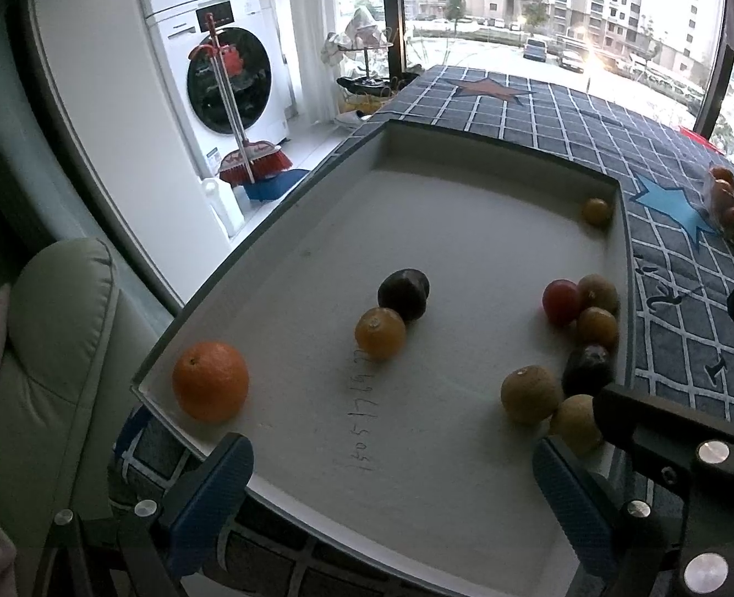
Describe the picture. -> A gripper reaches over a shallow grey-white tray holding several round fruits on a checked cloth, with a room and a window in the background.
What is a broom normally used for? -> It is used for sweeping dirt and dust off floors.
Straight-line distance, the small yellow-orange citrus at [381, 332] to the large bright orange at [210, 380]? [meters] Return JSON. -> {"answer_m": 0.079}
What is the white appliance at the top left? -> A front-loading washing machine.
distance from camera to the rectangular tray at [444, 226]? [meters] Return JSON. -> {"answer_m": 0.223}
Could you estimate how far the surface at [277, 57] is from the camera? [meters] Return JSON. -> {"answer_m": 1.400}
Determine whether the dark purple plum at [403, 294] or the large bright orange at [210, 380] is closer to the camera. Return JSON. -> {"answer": "large bright orange"}
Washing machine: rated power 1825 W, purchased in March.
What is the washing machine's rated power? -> The washing machine's rated power is 1825 W.
